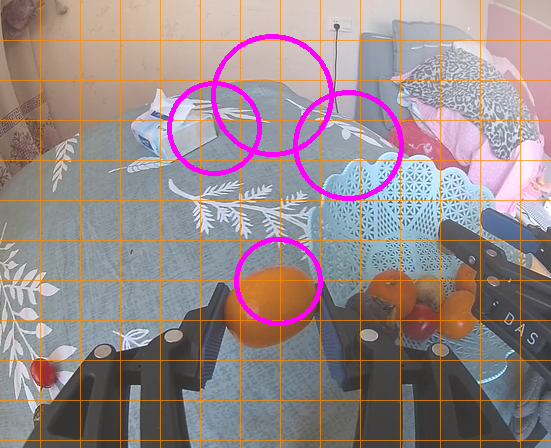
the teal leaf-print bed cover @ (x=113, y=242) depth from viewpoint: 0.228m
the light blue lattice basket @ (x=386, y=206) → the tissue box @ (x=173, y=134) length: 0.279m
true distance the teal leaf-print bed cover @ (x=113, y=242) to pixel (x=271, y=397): 0.220m
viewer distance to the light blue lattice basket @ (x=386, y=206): 0.230m
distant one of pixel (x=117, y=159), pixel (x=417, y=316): pixel (x=117, y=159)
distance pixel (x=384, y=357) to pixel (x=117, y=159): 0.434m
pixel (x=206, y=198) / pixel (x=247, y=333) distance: 0.200m
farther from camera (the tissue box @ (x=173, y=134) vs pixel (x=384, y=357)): the tissue box @ (x=173, y=134)
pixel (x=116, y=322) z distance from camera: 0.169m
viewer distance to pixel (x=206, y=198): 0.268m
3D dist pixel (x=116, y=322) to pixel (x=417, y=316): 0.242m
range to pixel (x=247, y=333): 0.095m
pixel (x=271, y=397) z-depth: 0.136m
